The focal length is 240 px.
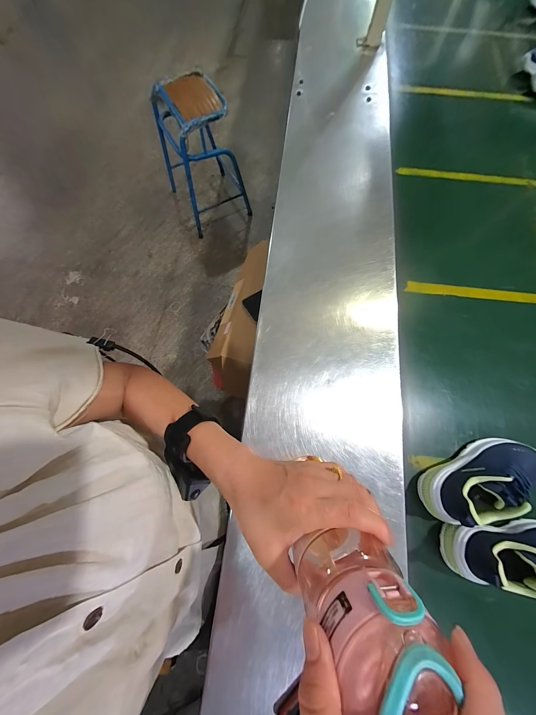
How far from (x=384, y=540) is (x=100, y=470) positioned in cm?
22.9

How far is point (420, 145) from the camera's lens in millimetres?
806

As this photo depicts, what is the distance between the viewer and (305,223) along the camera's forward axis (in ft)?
1.765

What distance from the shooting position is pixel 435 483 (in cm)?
38.1

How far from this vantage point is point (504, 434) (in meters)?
0.441

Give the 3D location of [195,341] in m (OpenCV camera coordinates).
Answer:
(-0.345, -0.077, 1.167)

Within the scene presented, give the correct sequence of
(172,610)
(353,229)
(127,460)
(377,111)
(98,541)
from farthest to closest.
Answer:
1. (377,111)
2. (353,229)
3. (172,610)
4. (127,460)
5. (98,541)

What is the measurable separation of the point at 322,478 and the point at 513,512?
0.314 m

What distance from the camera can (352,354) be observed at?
449mm

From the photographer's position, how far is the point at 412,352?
474 millimetres

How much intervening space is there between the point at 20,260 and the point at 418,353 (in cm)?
180.2

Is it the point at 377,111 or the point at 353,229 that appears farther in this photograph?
the point at 377,111

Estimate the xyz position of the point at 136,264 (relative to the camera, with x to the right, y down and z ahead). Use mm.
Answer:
(-673, -477, 1252)

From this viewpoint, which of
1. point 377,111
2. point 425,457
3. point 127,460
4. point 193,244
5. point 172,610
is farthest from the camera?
point 193,244

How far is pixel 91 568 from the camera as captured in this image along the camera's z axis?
173 mm

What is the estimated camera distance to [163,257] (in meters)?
1.274

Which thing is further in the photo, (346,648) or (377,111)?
(377,111)

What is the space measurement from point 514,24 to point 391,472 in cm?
165.7

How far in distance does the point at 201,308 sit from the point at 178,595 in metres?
1.090

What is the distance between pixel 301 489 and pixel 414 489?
0.312m

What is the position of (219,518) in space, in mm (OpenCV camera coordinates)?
(-78, 260, 396)

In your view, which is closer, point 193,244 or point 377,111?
point 377,111

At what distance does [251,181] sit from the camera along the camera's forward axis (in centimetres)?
142.2
